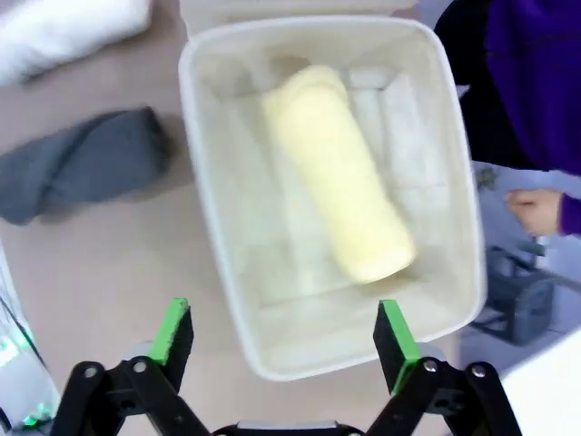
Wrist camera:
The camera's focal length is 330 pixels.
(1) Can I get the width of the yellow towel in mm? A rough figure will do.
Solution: approx. 70 mm
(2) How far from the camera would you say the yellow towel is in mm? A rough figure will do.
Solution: approx. 304 mm
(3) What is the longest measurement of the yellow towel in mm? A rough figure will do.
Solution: approx. 210 mm
